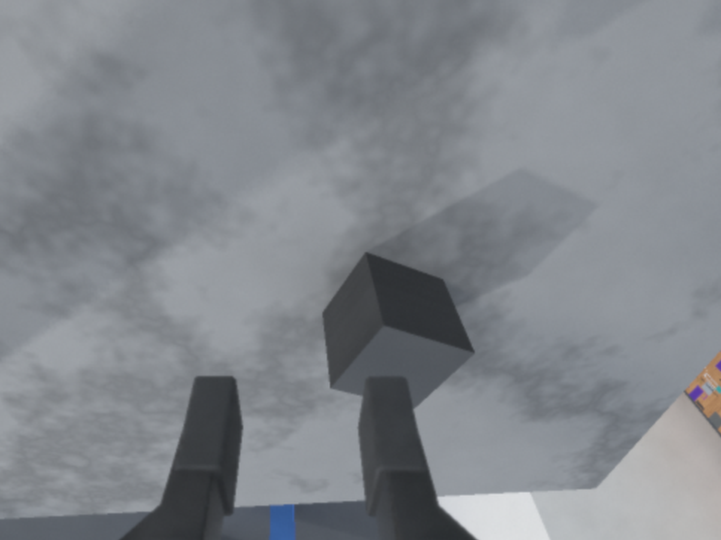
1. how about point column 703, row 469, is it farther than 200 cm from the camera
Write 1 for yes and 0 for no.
0
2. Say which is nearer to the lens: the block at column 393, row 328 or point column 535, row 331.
The block at column 393, row 328
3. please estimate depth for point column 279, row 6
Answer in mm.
126 mm
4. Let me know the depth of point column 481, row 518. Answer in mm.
1472 mm
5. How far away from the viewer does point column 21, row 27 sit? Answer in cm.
11.6 cm
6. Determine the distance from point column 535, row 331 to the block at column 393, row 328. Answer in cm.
11.7 cm
